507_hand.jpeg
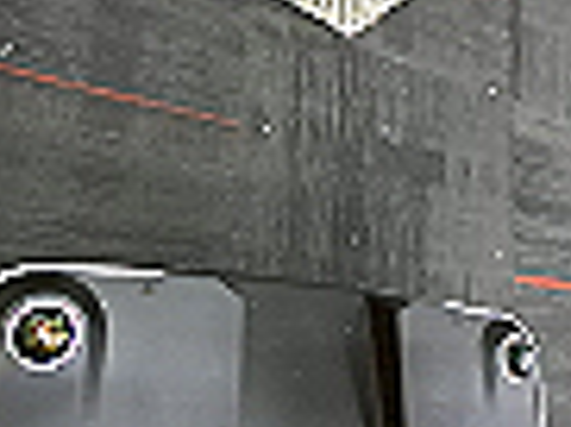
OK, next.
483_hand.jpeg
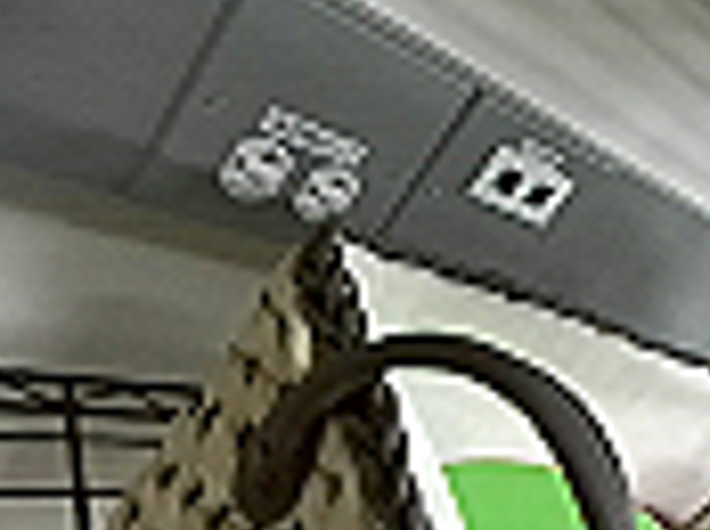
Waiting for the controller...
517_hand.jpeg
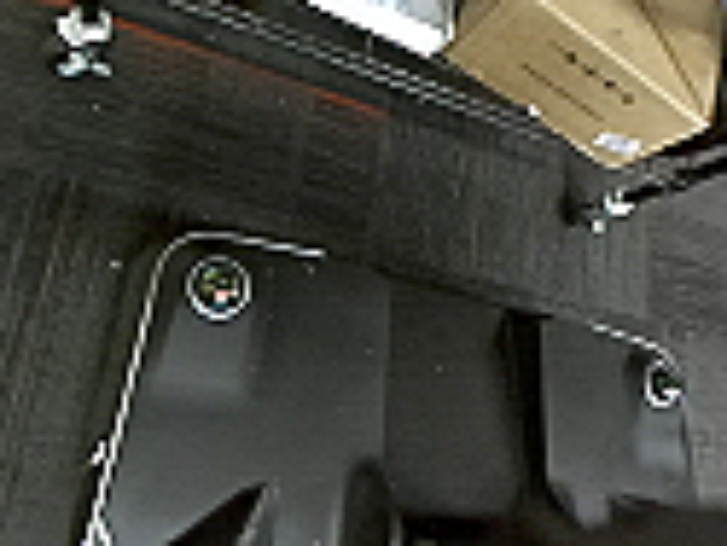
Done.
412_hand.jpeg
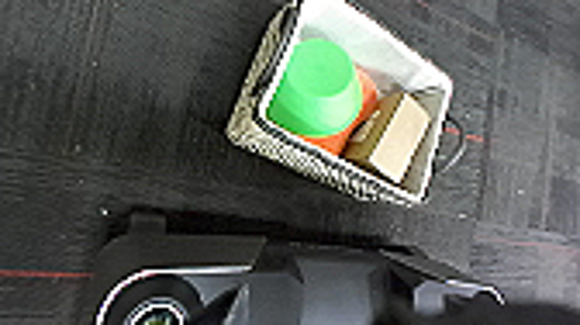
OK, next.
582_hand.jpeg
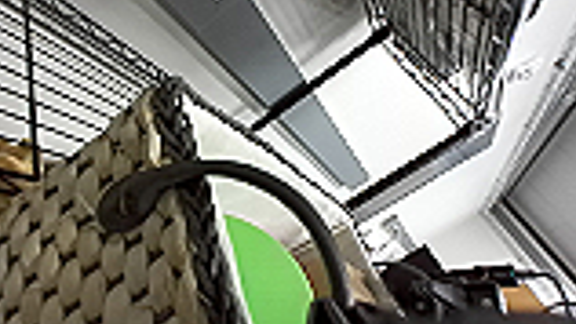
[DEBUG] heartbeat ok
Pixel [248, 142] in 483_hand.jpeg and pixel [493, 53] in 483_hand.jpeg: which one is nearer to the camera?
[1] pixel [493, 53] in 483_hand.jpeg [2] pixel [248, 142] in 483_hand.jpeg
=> [2] pixel [248, 142] in 483_hand.jpeg
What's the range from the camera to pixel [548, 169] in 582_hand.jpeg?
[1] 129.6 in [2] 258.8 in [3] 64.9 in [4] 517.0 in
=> [1] 129.6 in
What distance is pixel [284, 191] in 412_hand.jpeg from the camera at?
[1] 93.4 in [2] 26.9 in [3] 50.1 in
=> [2] 26.9 in
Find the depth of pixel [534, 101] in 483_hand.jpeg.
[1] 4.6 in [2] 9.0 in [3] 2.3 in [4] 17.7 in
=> [4] 17.7 in
